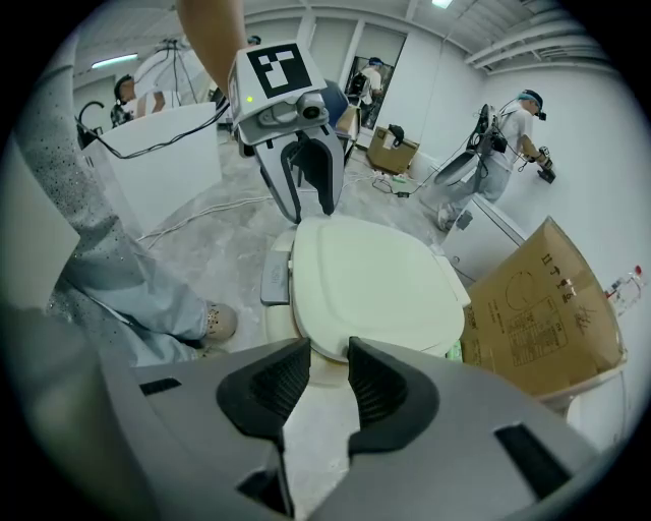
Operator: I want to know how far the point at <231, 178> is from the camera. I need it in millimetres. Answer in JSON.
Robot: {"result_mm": 1020}
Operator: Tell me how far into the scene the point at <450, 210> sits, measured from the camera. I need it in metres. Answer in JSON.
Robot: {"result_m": 1.177}
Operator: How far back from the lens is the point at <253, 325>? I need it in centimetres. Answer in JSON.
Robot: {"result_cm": 48.8}
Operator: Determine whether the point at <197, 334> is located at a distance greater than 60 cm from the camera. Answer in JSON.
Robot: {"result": false}
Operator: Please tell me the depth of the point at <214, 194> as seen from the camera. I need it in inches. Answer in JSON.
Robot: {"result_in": 33.8}
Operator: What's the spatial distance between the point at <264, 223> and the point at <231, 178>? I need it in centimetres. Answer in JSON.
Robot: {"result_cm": 66.0}
